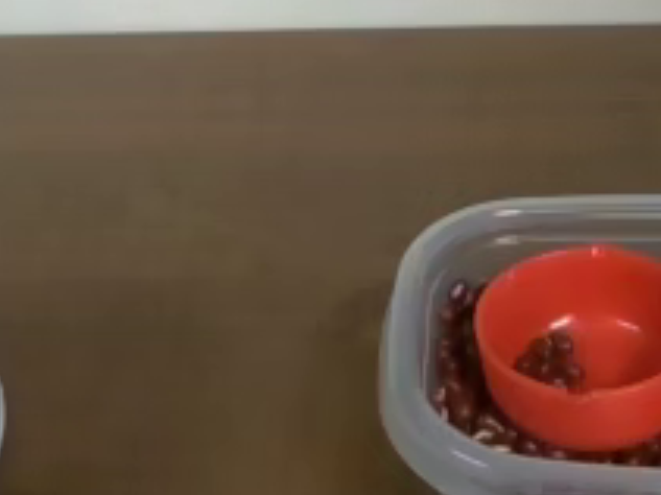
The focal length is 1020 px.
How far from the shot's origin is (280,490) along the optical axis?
328 millimetres

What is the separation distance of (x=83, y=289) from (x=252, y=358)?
87 millimetres

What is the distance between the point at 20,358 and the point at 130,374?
0.044 metres

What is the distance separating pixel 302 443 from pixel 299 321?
0.209ft

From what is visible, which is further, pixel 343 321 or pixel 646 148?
pixel 646 148

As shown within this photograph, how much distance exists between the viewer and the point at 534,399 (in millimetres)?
254

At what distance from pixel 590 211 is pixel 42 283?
0.761ft

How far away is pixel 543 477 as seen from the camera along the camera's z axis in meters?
0.229

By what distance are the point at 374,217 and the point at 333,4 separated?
219mm

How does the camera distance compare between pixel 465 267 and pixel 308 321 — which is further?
pixel 308 321

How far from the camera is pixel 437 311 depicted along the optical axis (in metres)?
0.290

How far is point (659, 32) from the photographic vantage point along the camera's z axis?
1.937 feet

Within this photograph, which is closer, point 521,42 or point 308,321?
point 308,321

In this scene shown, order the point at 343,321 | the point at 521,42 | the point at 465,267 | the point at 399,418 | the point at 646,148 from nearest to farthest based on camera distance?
the point at 399,418 < the point at 465,267 < the point at 343,321 < the point at 646,148 < the point at 521,42

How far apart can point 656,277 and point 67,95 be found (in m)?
0.392

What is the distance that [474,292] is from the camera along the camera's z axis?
30.2 cm

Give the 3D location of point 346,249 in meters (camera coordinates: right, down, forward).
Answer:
(0.008, 0.000, 0.433)

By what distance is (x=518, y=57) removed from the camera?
1.887 feet

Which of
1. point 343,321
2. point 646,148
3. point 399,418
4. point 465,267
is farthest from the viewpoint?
point 646,148

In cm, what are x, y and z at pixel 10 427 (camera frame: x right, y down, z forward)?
(-10.7, 6.0, 36.1)

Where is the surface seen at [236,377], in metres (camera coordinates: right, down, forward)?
(-0.032, 0.045, 0.372)

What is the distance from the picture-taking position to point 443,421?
0.796ft

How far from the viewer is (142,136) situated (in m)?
0.531
